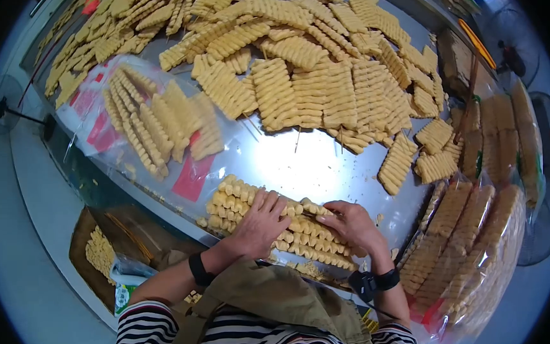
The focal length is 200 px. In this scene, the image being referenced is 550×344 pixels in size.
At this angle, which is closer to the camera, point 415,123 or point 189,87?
point 189,87

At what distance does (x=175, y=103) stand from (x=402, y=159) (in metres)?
0.59

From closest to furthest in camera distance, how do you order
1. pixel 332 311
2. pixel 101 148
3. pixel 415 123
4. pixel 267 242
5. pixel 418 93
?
1. pixel 332 311
2. pixel 267 242
3. pixel 101 148
4. pixel 418 93
5. pixel 415 123

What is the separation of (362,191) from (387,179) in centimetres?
7.6

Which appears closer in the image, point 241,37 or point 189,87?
point 241,37

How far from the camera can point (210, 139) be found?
40.5 centimetres

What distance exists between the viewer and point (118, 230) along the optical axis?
74.8 centimetres

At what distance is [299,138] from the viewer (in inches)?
17.45

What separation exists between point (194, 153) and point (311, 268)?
1.235 feet

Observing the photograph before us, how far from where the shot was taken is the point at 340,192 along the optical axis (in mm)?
444

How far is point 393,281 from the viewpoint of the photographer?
25.9 cm

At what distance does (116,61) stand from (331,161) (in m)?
0.76

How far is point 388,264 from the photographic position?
0.27 m

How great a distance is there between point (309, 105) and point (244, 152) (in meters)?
0.18

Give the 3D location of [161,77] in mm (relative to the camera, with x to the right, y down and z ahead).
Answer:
(-307, -260, 421)

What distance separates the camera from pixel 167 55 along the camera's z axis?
429 mm

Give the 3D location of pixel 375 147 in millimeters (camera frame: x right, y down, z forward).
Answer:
(259, -64, 456)

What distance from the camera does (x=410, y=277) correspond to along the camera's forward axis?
348 millimetres

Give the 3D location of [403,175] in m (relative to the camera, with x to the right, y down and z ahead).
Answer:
(0.343, 0.008, 0.445)

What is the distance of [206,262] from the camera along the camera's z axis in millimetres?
275

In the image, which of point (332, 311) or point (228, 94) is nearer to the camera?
point (332, 311)

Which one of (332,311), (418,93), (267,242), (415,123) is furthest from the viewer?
(415,123)

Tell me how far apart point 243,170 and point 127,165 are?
308mm
